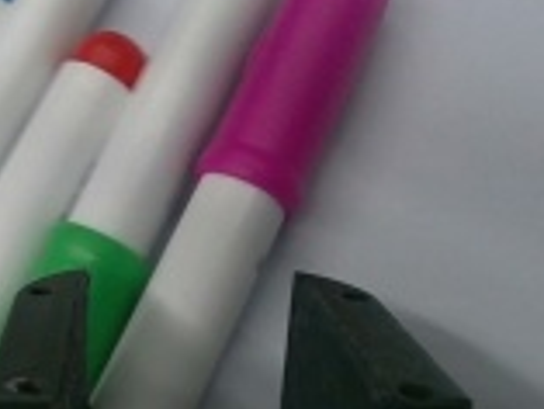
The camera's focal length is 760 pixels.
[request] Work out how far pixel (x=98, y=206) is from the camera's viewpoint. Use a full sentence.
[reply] The distance between the lens and pixel (x=98, y=206) is 12.0 cm.
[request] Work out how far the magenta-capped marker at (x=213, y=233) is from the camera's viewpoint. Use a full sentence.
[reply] The distance between the lens and the magenta-capped marker at (x=213, y=233) is 11.7 cm.
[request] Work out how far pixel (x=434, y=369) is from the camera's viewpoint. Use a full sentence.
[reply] The distance between the lens and pixel (x=434, y=369) is 7.6 cm.
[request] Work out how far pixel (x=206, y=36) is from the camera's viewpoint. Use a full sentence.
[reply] The distance between the lens and pixel (x=206, y=36) is 13.3 cm.
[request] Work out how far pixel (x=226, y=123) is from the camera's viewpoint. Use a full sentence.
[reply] The distance between the lens and pixel (x=226, y=123) is 12.4 cm.
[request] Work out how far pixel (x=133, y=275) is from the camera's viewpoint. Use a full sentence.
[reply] The distance between the lens and pixel (x=133, y=275) is 11.8 cm.
